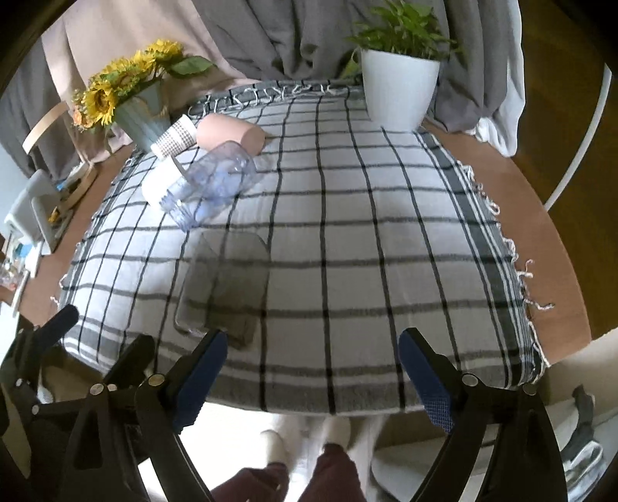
What's the z-distance of the spot at pixel x=335, y=196 from the camera in meters? Use a full sentence.

Along the camera's viewing axis, the spot at pixel x=335, y=196 is 0.288 meters out.

Of the spot at pixel x=207, y=451 and the spot at pixel x=118, y=293, which has the smaller depth? Use a full sentence.

Between the spot at pixel x=207, y=451 and the spot at pixel x=118, y=293, the one that comes first in depth is the spot at pixel x=118, y=293.

How far does the spot at pixel x=479, y=101 lie from the point of view of this shot in meters? Use a full sentence.

In this image, the depth of the spot at pixel x=479, y=101 is roughly 0.287 meters.

